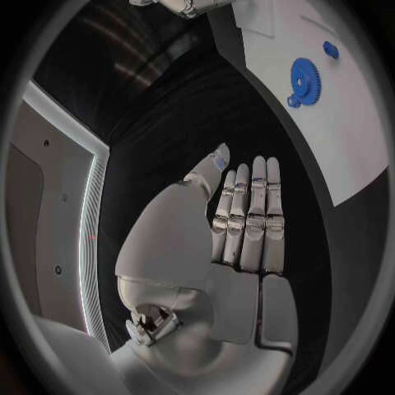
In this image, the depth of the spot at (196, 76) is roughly 897 millimeters.
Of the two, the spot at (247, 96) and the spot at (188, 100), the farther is the spot at (188, 100).
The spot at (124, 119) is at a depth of 1056 millimeters.
